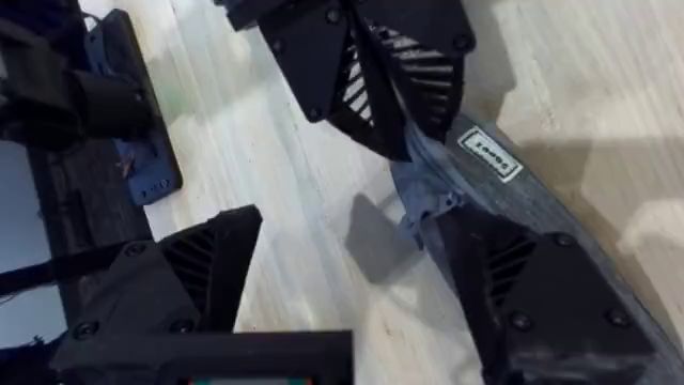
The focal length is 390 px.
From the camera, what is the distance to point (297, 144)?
334 mm

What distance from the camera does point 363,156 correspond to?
1.009 feet

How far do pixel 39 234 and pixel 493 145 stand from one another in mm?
2479

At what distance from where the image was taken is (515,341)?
10.8 cm

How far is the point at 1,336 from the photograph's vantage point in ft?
5.941

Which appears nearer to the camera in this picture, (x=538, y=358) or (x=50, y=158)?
(x=538, y=358)

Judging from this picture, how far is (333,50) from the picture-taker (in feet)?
0.588

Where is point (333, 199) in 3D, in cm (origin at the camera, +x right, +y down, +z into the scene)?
(-1.1, 1.0, 32.4)

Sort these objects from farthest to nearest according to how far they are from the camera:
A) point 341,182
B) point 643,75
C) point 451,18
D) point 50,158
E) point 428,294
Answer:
point 50,158 → point 341,182 → point 428,294 → point 643,75 → point 451,18

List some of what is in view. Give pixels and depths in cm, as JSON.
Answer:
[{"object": "bag", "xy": [556, 203], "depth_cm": 21.8}]

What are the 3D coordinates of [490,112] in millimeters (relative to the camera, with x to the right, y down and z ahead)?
(96, -50, 262)

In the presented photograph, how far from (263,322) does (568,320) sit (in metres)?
0.310

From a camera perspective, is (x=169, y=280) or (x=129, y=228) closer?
(x=169, y=280)

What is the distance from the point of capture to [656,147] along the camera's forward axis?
0.734 ft

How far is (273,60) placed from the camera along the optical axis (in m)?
0.337

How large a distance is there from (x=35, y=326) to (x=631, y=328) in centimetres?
252.3

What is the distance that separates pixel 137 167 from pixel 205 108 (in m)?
0.110

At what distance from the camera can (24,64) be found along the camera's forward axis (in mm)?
294
